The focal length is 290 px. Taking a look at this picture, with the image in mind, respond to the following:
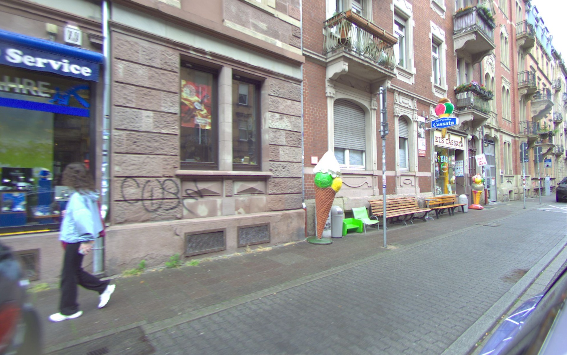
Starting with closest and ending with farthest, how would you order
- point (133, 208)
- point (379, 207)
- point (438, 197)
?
1. point (133, 208)
2. point (379, 207)
3. point (438, 197)

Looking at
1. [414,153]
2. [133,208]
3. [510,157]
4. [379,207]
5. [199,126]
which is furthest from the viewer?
[510,157]

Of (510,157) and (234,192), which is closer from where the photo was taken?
(234,192)

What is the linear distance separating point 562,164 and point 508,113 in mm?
22807

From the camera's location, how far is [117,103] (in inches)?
177

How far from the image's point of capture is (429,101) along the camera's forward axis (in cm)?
1177

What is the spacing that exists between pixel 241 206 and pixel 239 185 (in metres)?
0.40

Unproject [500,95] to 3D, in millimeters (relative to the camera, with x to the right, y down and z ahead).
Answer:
(14012, -4785, 18565)

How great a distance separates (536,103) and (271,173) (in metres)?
28.5

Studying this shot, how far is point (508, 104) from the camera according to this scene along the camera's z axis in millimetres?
19655

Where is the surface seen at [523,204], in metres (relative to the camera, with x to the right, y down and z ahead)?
(13.16, 1.59, 15.85)

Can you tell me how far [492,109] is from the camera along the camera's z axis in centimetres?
1483

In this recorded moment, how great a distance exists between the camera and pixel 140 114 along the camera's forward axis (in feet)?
15.3

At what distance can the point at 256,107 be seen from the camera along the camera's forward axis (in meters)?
6.51

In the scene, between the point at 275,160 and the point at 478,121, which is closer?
the point at 275,160

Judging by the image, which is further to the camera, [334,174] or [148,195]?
[334,174]

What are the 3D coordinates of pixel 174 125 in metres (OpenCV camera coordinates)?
(-1.81, -0.79, 5.03)

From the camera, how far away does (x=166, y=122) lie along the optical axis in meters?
4.93

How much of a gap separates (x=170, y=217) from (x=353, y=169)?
533 centimetres

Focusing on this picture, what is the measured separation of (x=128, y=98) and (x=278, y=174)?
10.6 ft

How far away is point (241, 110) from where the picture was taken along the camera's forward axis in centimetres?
842

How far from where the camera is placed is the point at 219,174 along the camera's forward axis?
18.2 feet

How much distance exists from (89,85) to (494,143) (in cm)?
2139
